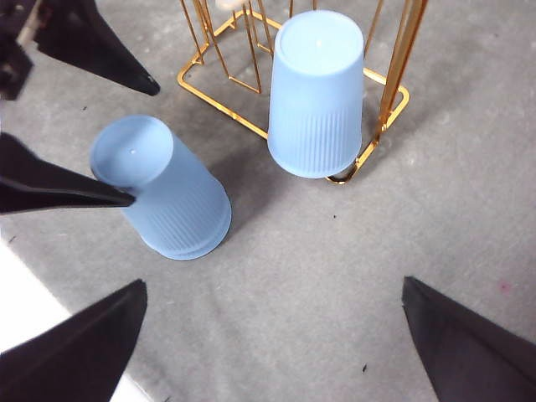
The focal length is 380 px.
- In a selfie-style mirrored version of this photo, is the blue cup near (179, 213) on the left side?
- No
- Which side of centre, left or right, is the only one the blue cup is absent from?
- Right
